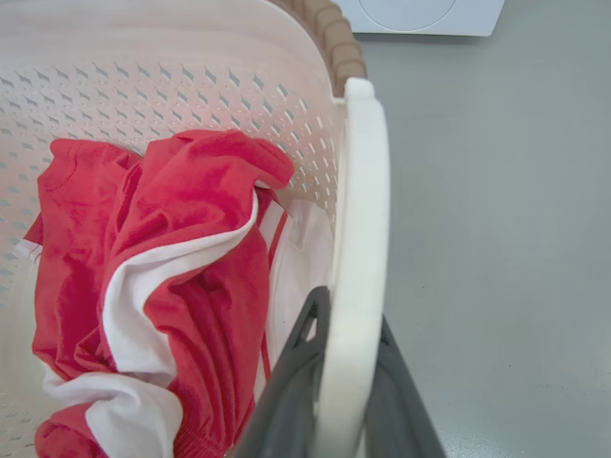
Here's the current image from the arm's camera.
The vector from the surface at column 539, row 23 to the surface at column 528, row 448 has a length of 0.28 m.
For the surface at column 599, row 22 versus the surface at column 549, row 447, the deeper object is the surface at column 599, row 22.
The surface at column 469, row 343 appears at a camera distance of 0.20 m.
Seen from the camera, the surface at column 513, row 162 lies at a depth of 0.22 m.
